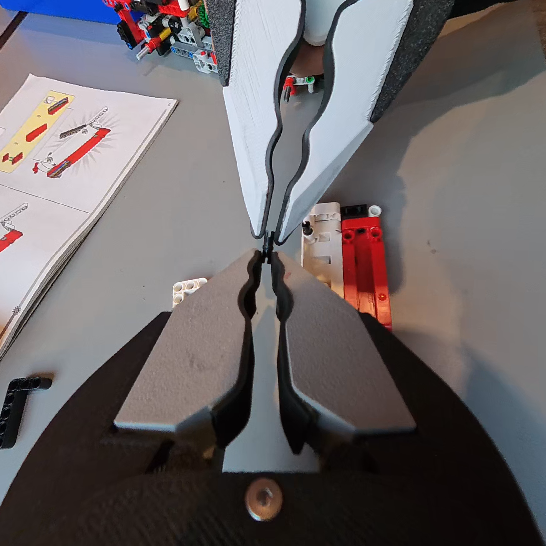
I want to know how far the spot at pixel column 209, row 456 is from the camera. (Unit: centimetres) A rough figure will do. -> Looks like 7 centimetres.
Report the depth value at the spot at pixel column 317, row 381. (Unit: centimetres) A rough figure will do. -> I'd estimate 7 centimetres.
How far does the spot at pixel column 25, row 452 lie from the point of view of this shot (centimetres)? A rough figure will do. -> Maybe 18 centimetres.
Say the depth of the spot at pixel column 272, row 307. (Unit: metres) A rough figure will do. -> Depth: 0.19 metres.
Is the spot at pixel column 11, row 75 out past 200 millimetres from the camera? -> Yes.
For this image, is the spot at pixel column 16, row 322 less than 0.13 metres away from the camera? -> No.
